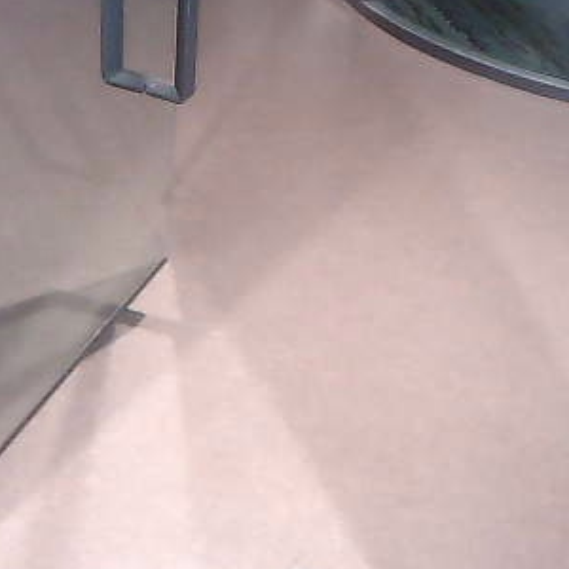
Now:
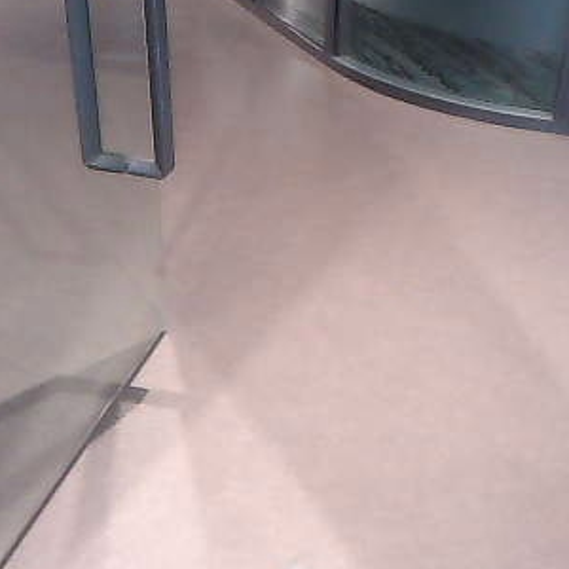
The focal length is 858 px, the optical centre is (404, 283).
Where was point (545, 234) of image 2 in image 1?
[556, 205]
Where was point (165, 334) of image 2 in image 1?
[167, 262]
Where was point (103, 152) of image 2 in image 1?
[123, 70]
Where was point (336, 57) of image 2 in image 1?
[365, 2]
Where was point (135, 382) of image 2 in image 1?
[132, 305]
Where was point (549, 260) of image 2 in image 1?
[557, 232]
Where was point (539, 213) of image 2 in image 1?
[553, 183]
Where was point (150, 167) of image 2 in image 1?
[169, 91]
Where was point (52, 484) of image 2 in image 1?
[41, 396]
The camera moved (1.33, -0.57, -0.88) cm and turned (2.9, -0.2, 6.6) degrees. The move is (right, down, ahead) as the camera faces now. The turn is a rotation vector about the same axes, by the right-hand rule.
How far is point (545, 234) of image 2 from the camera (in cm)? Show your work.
In image 1: (556, 205)
Lens distortion: small
Without the rotation = (556, 205) rotated by (-2.9, 0.2, -6.6) degrees = (551, 231)
Parallax in x = 551 - 545 = 6 px, too small to triangulate
Depth ~ 217.6 cm
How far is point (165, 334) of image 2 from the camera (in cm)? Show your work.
In image 1: (167, 262)
Lens distortion: small
Without the rotation = (167, 262) rotated by (-2.9, 0.2, -6.6) degrees = (172, 333)
Parallax in x = 172 - 165 = 7 px, too small to triangulate
Depth ~ 165.4 cm
